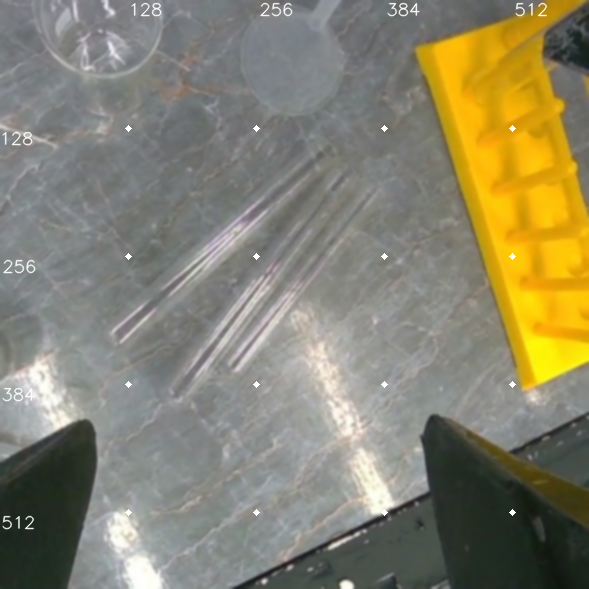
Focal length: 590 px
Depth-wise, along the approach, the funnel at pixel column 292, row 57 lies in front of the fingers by 28.7cm.
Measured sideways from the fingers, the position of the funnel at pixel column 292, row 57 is 1.8cm right.
